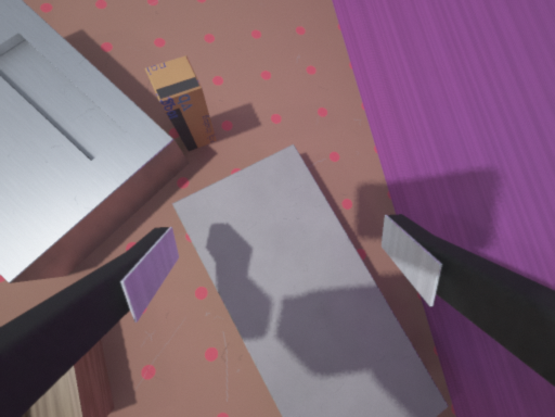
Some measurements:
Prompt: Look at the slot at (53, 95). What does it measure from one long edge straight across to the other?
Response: about 2.6 cm

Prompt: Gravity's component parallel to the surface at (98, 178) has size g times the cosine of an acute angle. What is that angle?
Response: about 90°

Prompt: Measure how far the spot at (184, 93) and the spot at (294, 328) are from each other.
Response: about 15.3 cm

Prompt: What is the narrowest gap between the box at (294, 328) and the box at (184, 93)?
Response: about 3.9 cm

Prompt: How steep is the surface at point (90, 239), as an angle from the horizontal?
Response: about 90°

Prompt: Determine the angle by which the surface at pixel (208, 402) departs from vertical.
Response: about 90°

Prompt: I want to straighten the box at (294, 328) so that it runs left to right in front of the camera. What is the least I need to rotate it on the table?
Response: about 60°

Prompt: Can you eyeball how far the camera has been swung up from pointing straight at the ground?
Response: about 12°

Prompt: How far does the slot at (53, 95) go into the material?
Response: about 0.5 cm

